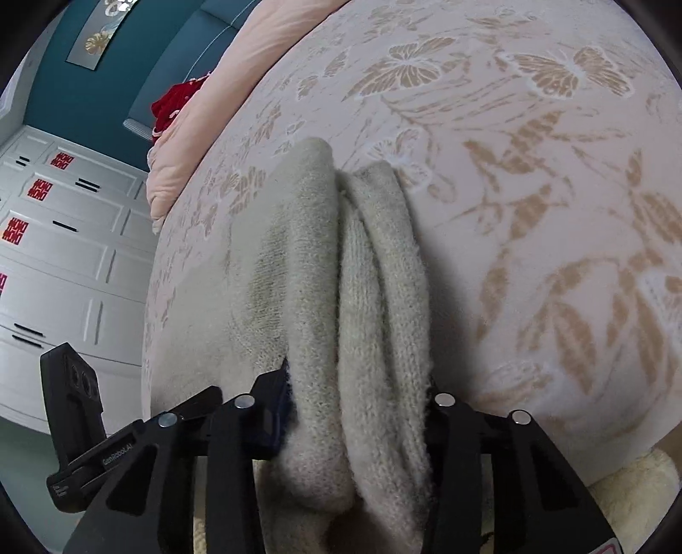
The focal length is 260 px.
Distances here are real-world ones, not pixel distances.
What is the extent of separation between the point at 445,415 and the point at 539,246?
0.088m

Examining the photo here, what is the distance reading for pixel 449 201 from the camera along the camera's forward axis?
0.456 feet

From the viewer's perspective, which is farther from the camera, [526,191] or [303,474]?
[526,191]

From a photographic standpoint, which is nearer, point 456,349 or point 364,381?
point 364,381

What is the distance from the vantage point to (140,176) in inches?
64.50

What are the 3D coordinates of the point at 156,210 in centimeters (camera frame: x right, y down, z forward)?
(-83.7, -34.2, 93.7)

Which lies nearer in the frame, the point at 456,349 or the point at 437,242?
the point at 456,349

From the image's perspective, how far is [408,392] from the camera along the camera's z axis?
84 millimetres

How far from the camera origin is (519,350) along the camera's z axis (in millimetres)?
95

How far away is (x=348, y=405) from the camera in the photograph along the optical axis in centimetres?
8.4

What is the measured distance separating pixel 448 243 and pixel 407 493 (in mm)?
119

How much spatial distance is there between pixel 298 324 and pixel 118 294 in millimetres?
1702

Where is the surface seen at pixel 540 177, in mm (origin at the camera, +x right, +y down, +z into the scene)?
(105, -58, 103)

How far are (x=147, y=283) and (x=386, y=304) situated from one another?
5.924ft

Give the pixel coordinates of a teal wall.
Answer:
[85,85]

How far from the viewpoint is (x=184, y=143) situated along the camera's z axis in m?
0.761

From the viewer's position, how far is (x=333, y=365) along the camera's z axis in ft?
0.310

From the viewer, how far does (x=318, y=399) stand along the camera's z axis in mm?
87
